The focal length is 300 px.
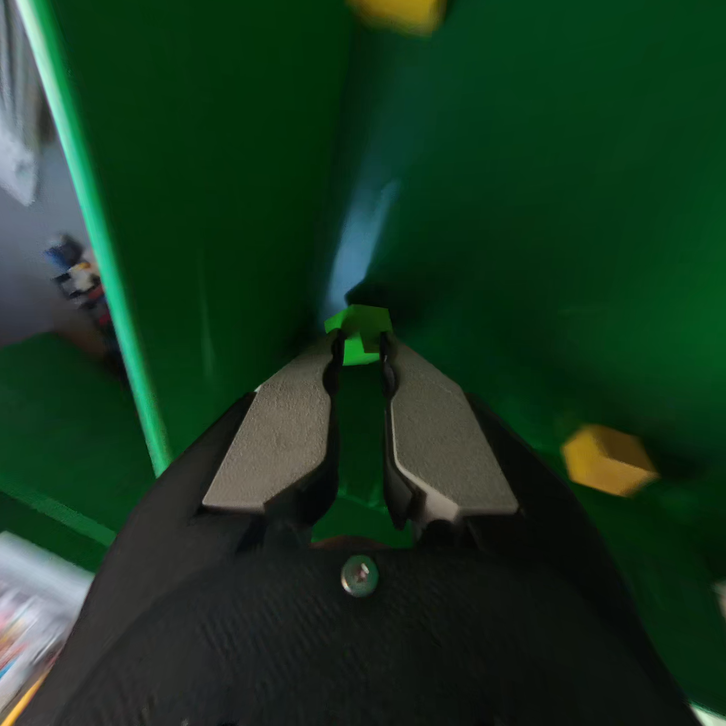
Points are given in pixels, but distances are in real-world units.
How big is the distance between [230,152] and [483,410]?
101 mm

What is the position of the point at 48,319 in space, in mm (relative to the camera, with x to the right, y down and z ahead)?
(-261, -36, 253)

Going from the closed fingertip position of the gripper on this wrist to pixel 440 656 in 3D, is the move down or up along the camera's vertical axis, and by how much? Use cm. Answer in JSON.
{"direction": "down", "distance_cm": 5.5}

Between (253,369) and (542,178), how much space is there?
0.152 m

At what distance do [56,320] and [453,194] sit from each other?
319 millimetres

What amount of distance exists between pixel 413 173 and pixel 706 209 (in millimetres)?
110

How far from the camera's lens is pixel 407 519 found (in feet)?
0.252

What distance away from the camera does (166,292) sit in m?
0.085

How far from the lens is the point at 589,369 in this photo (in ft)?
0.532

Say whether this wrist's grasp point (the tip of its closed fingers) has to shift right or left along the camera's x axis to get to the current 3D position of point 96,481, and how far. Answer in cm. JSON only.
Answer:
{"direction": "left", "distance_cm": 19.0}

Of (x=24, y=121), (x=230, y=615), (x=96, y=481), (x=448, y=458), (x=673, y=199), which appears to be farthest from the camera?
(x=96, y=481)

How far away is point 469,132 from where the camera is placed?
11.7 centimetres

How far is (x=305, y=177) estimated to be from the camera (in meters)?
0.122

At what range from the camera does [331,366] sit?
0.107 m

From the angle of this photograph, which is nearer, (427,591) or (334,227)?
(427,591)

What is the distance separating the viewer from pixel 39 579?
437mm

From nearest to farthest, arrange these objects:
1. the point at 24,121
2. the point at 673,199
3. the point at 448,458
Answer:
the point at 448,458 → the point at 673,199 → the point at 24,121

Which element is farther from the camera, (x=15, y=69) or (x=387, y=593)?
(x=15, y=69)

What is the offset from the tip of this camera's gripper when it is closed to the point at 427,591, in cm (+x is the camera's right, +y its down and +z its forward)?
(1.0, 5.1, -10.4)

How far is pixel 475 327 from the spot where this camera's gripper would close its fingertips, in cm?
6.2

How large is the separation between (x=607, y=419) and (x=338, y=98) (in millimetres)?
212

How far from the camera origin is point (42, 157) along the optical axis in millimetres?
169

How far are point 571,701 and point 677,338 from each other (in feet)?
0.550

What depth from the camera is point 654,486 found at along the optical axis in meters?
0.192

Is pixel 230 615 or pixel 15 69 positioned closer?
pixel 230 615

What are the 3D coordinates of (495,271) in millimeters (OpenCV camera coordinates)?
(63, -43, 145)

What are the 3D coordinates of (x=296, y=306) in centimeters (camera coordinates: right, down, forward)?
(-3.7, -3.2, 17.1)
